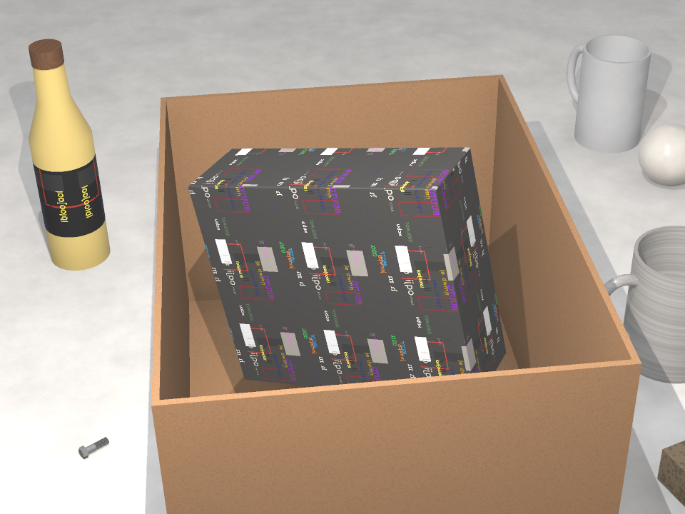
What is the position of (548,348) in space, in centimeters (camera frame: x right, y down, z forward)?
(16.3, 7.2, 97.4)

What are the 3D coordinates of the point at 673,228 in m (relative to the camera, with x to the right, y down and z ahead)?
(0.290, -0.025, 1.078)

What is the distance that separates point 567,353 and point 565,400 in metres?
0.152

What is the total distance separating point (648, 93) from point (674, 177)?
0.786 feet

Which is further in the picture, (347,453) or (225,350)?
(225,350)

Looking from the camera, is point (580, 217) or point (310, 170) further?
point (580, 217)

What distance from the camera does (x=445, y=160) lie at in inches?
31.47

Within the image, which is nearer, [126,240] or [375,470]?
[375,470]

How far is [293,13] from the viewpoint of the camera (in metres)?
1.742

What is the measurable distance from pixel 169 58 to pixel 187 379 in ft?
2.274

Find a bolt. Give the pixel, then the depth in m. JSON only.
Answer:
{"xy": [92, 447], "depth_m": 1.012}

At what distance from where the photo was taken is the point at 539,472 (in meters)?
0.800

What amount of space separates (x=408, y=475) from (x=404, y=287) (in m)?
0.123

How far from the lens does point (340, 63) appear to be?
1605 millimetres

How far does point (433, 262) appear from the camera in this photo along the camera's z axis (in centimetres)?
79.4

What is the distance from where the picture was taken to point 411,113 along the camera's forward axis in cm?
109.0

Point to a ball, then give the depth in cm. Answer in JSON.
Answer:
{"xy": [663, 154], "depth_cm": 130.2}

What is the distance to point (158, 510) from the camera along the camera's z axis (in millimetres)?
963

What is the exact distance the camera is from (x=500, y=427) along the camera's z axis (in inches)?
30.46
